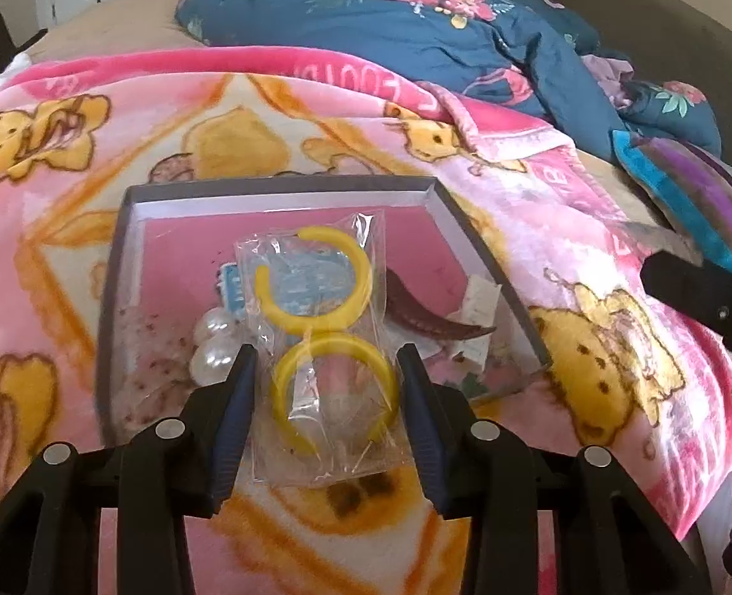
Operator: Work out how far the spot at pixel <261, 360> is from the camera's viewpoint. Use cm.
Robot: roughly 11.1 centimeters
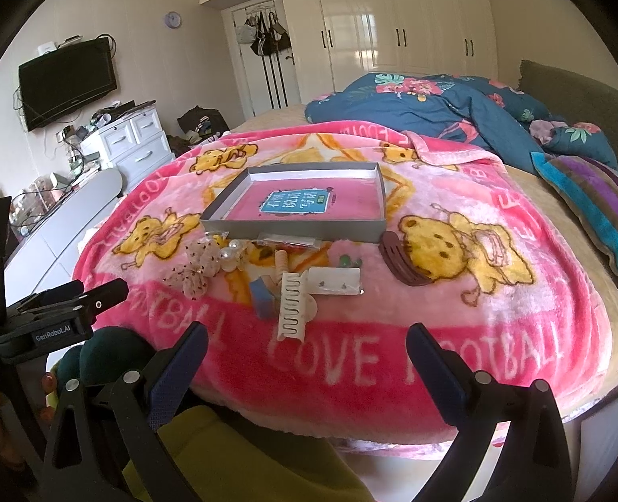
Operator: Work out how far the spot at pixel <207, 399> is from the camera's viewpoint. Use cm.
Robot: roughly 24.9 centimeters
